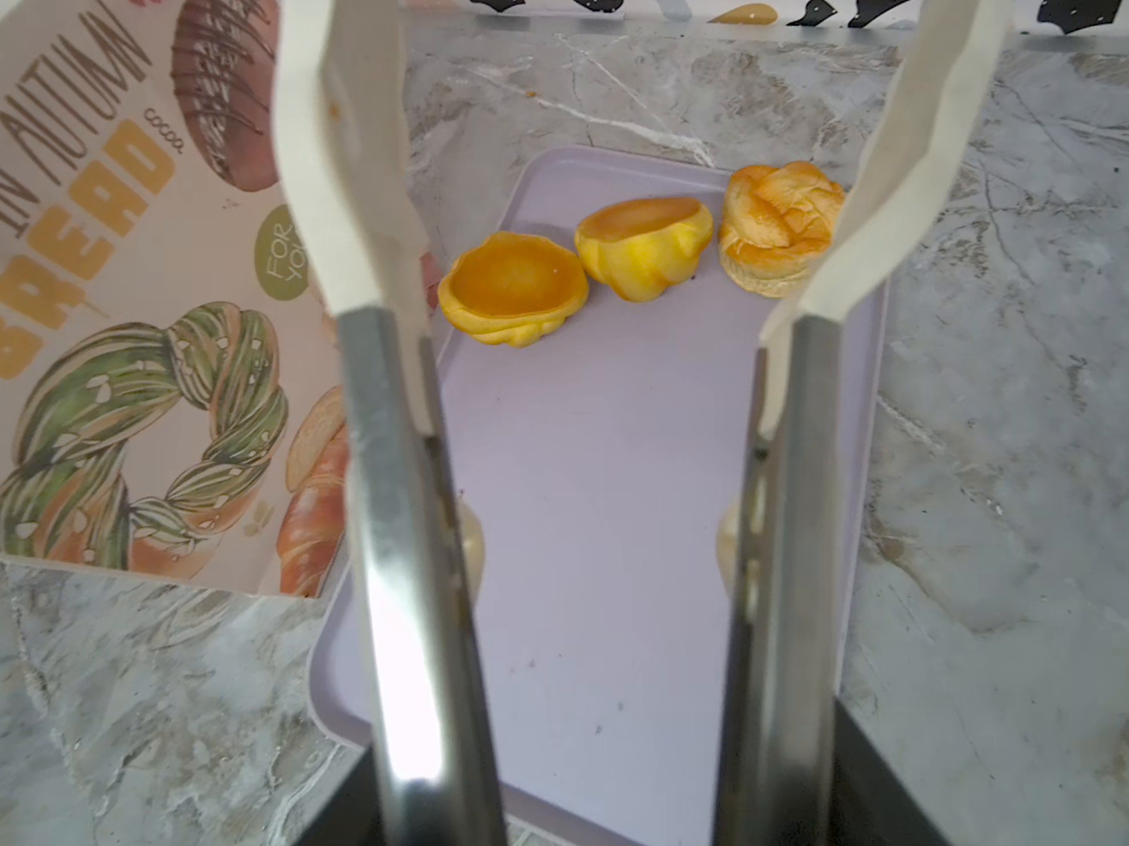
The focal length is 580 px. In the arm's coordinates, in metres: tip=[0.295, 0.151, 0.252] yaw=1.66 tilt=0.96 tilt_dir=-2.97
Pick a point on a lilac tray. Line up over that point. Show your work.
Lilac tray: at (594, 421)
Spot straight below the gripper: (667, 671)
Offset right in the picture ≈ -0.040 m
Offset up in the picture ≈ 0.130 m
Picture right, in the arm's axes = (cos(yaw), sin(yaw)) = (cos(1.66), sin(1.66)) = (-0.089, 0.996)
Picture up, in the arm's axes = (-sin(yaw), cos(yaw)) = (-0.996, -0.089)
Move = offset right × picture right + offset up × picture up = -0.040 × (-0.089, 0.996) + 0.130 × (-0.996, -0.089) = (-0.126, -0.051) m
Goal = tip + move = (0.295, 0.151) + (-0.126, -0.051) = (0.169, 0.100) m
Distance to move = √((-0.126)² + (-0.051)²) = 0.136 m
Lined up to begin with (within 0.02 m)? 0.136 ≥ 0.02, so no
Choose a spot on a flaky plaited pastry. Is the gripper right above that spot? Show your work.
Flaky plaited pastry: at (782, 203)
Spot straight below the gripper: (667, 671)
Offset right in the picture ≈ 0.085 m
Offset up in the picture ≈ 0.241 m
Picture right, in the arm's axes = (cos(yaw), sin(yaw)) = (cos(1.66), sin(1.66)) = (-0.089, 0.996)
Picture up, in the arm's axes = (-sin(yaw), cos(yaw)) = (-0.996, -0.089)
Move = offset right × picture right + offset up × picture up = 0.085 × (-0.089, 0.996) + 0.241 × (-0.996, -0.089) = (-0.248, 0.063) m
Goal = tip + move = (0.295, 0.151) + (-0.248, 0.063) = (0.047, 0.214) m
Distance to move = √((-0.248)² + 0.063²) = 0.256 m
Lined up (within 0.02 m)? 0.256 ≥ 0.02, so no
